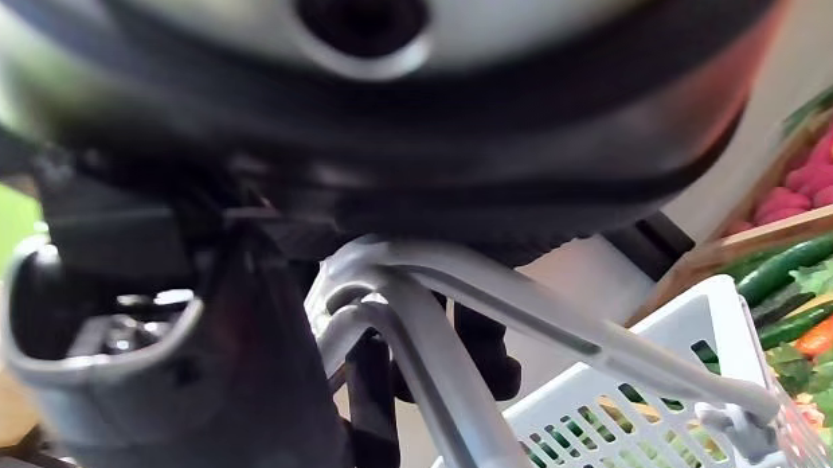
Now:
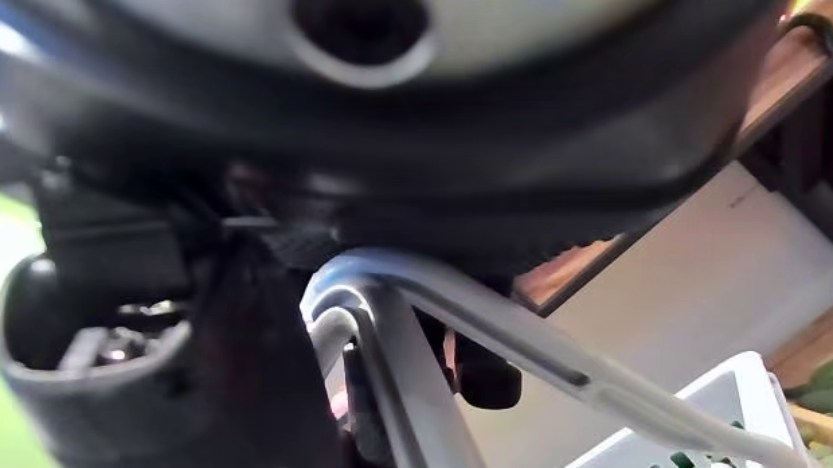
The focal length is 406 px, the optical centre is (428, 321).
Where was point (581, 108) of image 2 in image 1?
on the gripper
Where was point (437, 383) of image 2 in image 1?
moved
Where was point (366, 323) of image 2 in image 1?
moved
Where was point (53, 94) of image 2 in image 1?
moved
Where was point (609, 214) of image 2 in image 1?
on the gripper
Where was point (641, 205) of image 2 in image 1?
on the gripper
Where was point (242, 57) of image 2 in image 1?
on the gripper
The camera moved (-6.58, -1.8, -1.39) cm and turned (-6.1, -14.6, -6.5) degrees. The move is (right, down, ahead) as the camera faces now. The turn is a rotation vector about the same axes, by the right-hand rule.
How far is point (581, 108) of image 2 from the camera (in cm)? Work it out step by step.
In image 1: it moves with the camera, so can't triangulate
Depth by eye ≈ 5.2 cm
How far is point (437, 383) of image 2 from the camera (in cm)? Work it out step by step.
In image 1: it moved, so can't triangulate
Depth by eye ≈ 6.9 cm
